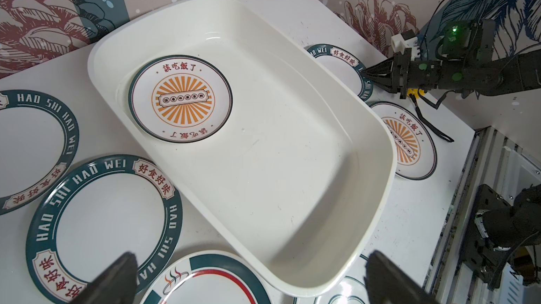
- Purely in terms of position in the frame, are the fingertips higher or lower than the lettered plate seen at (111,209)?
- lower
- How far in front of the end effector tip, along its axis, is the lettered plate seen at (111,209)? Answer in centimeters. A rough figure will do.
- 18 centimeters
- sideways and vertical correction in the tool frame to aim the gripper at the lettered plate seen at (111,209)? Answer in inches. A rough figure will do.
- left 8 inches, down 6 inches
